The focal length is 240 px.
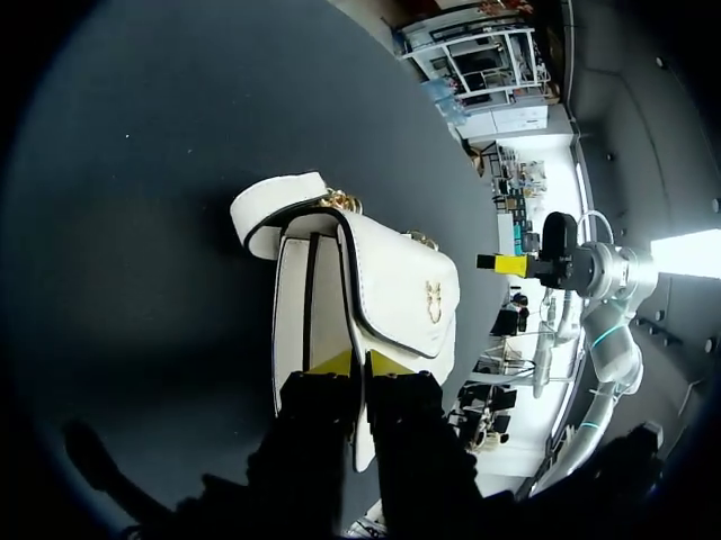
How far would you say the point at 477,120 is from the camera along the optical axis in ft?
10.896

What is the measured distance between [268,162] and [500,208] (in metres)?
5.330

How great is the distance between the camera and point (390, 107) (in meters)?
0.257

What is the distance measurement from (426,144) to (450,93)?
3051 mm

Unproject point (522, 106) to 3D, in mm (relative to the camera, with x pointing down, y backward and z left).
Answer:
(-2752, -2633, -2752)

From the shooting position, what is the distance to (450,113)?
8.977ft

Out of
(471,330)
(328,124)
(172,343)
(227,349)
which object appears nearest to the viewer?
(172,343)

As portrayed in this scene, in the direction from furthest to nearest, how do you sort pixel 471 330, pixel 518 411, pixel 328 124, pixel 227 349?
pixel 518 411 > pixel 471 330 > pixel 328 124 > pixel 227 349

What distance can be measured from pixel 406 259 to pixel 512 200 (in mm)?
5347

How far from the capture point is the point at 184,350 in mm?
90

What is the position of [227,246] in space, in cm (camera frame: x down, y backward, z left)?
(-1.1, -11.3, 7.1)

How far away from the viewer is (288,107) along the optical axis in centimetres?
14.0

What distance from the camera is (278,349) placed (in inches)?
4.84

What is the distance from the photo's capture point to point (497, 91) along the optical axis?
260.5cm

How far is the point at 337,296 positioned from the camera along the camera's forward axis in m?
0.114

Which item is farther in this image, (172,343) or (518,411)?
(518,411)

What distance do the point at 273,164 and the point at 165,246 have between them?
84 millimetres

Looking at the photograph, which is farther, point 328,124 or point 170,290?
point 328,124

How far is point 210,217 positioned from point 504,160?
5.797 m

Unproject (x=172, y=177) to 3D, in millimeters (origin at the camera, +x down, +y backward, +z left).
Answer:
(-45, -85, 94)

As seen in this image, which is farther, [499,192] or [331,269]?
[499,192]

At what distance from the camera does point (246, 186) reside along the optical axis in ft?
0.396

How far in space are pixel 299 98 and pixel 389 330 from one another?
176 mm
